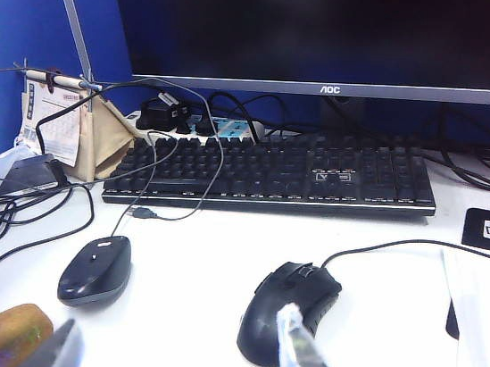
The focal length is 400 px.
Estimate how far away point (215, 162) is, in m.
0.570
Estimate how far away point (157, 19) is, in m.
0.559
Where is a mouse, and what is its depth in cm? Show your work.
Position in the image: (97, 275)
Edges: (60, 276), (131, 265)
Size in pixels = sqrt((131 - 60)^2 + (276 - 265)^2) = 72 px
Actual size: about 7.2 cm
Depth = focal length * actual size / size in pixels = 400 * 7.2 / 72 = 40.0 cm
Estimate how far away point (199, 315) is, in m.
0.397
